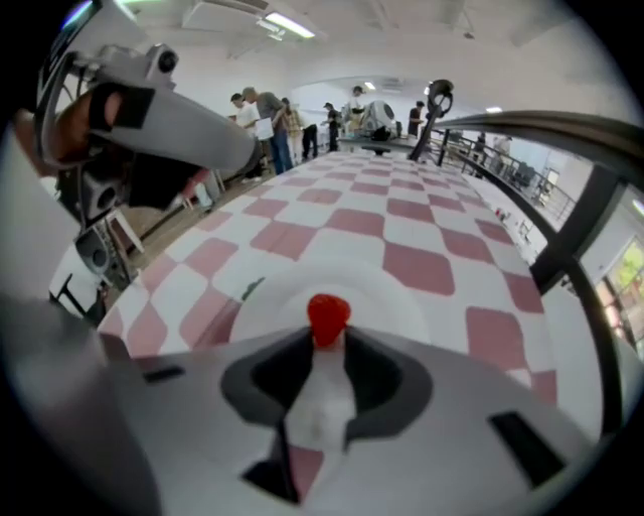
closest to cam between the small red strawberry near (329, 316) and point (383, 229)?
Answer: small red strawberry near (329, 316)
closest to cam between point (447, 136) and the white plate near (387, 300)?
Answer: white plate near (387, 300)
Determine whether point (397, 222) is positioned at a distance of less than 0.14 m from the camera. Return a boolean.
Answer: False
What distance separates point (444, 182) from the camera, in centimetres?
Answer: 34.1
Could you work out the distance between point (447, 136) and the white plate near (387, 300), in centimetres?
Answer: 161.3
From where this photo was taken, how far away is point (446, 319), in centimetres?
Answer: 10.7
